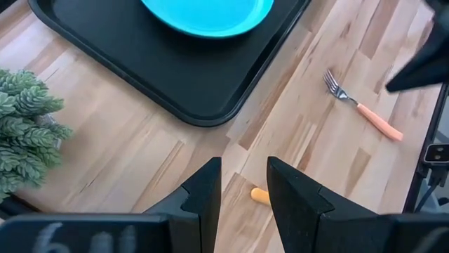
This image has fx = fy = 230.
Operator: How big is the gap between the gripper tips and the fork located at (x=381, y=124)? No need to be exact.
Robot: 447 millimeters
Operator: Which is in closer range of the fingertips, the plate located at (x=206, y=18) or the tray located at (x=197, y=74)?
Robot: the tray
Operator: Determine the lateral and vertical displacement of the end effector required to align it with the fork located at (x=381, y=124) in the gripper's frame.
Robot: right 294 millimeters; down 88 millimeters
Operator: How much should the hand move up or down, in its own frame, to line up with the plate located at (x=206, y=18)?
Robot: up 100 millimeters
